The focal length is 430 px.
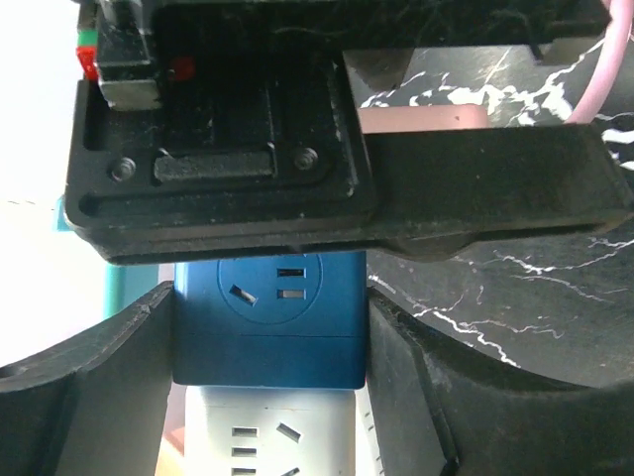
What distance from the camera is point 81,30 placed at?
0.231 feet

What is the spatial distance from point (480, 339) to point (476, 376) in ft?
0.817

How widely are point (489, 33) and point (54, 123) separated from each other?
58.0 cm

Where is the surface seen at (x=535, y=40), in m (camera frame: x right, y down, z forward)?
(0.038, -0.035, 0.079)

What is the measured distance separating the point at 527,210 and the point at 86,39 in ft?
0.279

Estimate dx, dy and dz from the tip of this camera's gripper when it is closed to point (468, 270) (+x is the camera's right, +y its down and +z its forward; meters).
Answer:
(0.117, 0.002, 0.148)

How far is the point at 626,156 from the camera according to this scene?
22.0 centimetres

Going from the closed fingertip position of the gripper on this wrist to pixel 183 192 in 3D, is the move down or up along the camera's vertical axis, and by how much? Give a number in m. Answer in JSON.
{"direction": "up", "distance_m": 0.027}

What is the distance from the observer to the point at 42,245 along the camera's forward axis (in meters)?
0.517

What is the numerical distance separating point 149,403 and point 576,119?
22.9cm

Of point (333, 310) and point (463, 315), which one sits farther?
point (463, 315)

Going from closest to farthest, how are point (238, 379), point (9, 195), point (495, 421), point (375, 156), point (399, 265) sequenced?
point (495, 421) < point (375, 156) < point (238, 379) < point (399, 265) < point (9, 195)

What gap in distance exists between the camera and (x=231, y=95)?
0.078 metres

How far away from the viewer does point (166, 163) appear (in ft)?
0.231

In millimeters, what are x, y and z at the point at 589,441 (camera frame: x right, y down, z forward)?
(28, 21, 46)

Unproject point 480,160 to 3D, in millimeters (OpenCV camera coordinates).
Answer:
(32, -15, 87)

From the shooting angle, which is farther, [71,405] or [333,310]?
[333,310]

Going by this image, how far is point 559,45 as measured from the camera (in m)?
0.081

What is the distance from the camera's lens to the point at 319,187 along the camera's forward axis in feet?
0.240

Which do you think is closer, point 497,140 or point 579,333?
point 497,140

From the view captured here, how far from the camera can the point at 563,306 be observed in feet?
0.847

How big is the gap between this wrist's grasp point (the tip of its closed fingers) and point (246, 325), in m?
0.026

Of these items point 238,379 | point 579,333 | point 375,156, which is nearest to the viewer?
point 375,156

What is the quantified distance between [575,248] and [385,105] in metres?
0.150

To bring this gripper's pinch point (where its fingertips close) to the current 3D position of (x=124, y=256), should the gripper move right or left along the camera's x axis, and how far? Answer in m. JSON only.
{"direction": "left", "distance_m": 0.019}

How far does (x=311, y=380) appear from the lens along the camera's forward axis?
12.3 centimetres

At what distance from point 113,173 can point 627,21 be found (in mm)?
236
